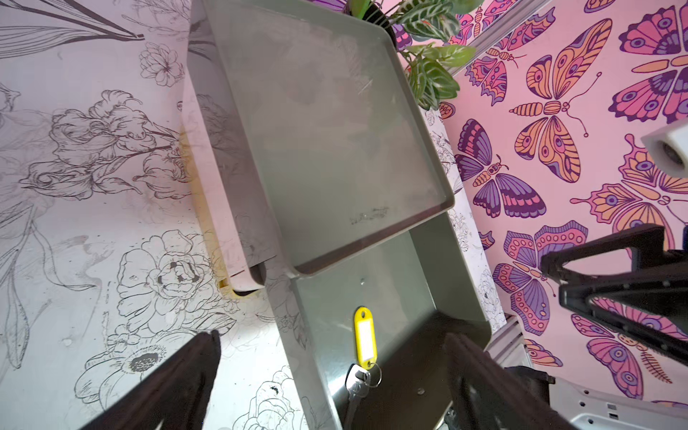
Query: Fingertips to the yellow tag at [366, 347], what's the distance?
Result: 5.5 in
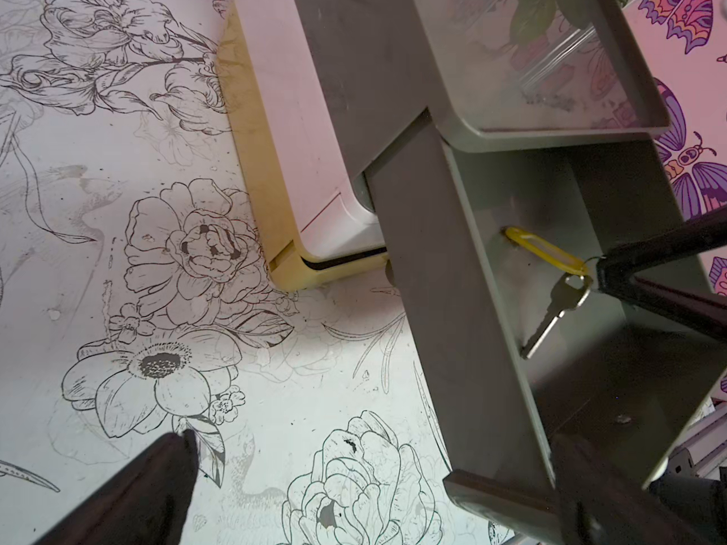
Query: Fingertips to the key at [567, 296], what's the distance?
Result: 5.6 in
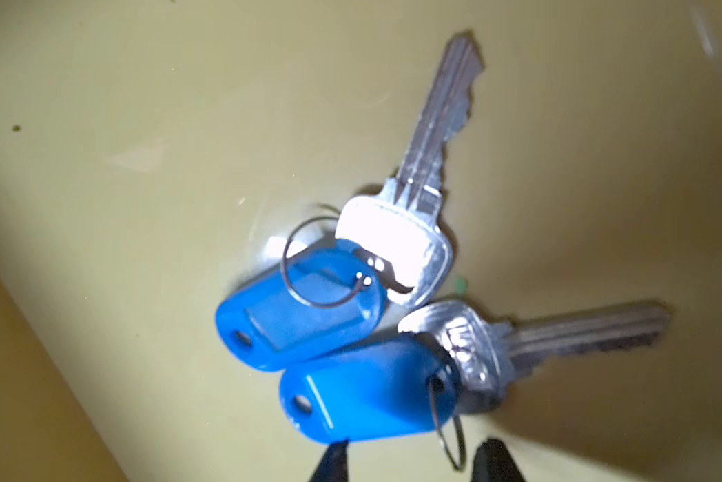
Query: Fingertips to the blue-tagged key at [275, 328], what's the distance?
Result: 1.7 in
